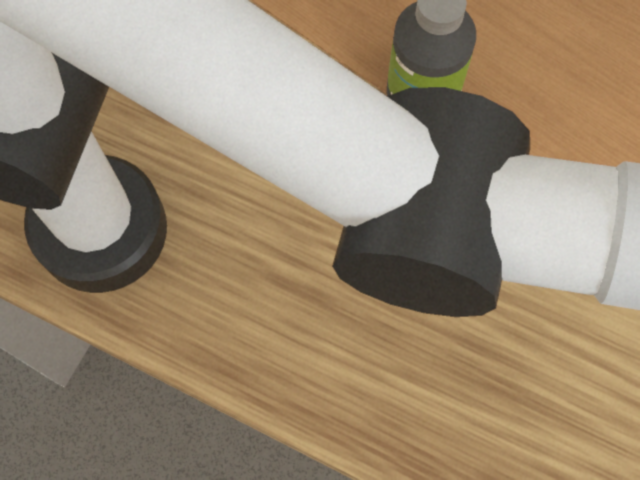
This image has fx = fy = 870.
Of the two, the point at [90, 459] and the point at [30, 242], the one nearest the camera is the point at [30, 242].
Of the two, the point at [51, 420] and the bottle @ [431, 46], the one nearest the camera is the bottle @ [431, 46].
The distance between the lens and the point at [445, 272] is 32.7 cm.
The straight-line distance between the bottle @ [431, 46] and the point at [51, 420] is 114.7 cm.
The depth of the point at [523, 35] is 65.3 cm.
